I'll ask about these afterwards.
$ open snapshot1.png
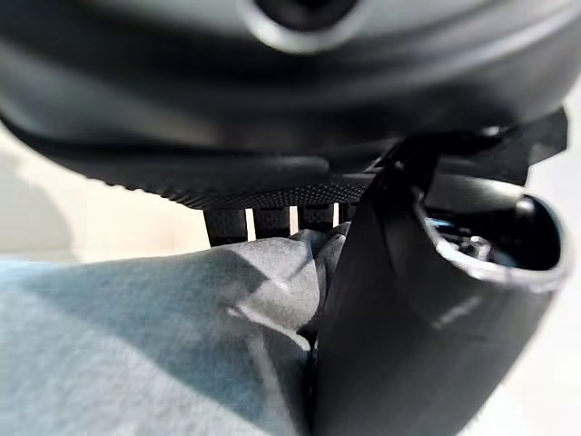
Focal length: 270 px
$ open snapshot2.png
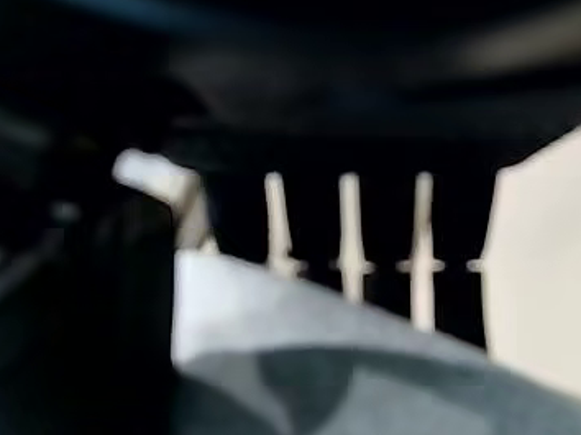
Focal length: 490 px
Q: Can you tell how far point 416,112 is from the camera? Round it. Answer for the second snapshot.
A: Point 416,112 sits about 7 centimeters away.
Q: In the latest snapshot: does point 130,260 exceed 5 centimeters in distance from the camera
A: yes
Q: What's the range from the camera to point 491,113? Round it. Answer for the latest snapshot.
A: 7 centimeters.
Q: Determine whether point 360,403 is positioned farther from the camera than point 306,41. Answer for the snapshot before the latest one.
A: yes
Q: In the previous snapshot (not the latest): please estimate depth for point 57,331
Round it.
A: 6 centimeters from the camera.
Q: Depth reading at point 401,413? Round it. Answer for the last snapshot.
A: The depth is 9 centimeters.
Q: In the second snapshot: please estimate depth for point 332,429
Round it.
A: 9 centimeters.
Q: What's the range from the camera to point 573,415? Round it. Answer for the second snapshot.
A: I'd estimate 10 centimeters.
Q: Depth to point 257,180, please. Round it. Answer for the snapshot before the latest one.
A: Estimated at 7 centimeters.
